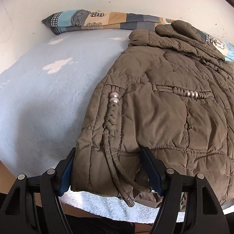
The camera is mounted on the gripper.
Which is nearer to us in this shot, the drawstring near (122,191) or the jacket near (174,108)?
drawstring
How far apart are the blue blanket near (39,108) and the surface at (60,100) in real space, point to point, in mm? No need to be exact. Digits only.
48
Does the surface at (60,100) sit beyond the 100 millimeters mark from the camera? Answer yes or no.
yes
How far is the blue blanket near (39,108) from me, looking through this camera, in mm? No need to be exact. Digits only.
178
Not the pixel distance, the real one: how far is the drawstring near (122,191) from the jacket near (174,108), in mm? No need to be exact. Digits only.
113
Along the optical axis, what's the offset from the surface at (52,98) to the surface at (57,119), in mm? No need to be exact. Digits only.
-27
